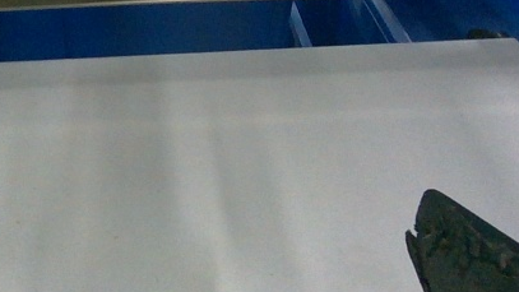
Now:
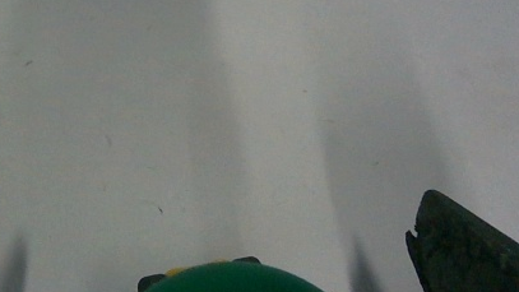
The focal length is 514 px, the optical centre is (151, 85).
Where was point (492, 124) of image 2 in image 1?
[358, 278]
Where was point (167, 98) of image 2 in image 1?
[191, 257]
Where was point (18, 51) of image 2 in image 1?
[115, 228]
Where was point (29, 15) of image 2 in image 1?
[121, 210]
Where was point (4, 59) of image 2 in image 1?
[108, 232]
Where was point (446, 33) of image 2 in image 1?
[337, 229]
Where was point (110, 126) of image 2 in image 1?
[162, 270]
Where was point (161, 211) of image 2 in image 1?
out of view
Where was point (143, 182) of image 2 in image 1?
out of view
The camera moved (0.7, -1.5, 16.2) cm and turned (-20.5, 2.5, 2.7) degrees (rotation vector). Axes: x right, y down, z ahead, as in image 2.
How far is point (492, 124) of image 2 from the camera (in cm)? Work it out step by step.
Same point in image 1: (358, 278)
Lens distortion: small
Corrected for the turn = (358, 278) rotated by (20.5, -2.5, -2.7) degrees = (325, 76)
Parallax in x = 325 - 492 = -167 px
Pixels from centre = 325 - 151 = 174 px
Depth = (focal length * move right - pixels from centre * move ahead) / parallax = (514 * 0.7 - 174 * 16.2) / (-167) = (359.8 - 2818.8) / (-167) = -2459 / (-167) = 14.7 cm
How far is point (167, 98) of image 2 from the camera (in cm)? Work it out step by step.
Same point in image 1: (191, 257)
Lens distortion: small
Corrected for the turn = (191, 257) rotated by (20.5, -2.5, -2.7) degrees = (170, 66)
Parallax in y = 66 - 98 = -32 px
Pixels from centre = 66 - 85 = -19 px
Depth = (focal length * move down - pixels from centre * move ahead) / parallax = (514 * (-1.5) - (-19) * 16.2) / (-32) = (-771 - (-307.8)) / (-32) = -463.2 / (-32) = 14.5 cm
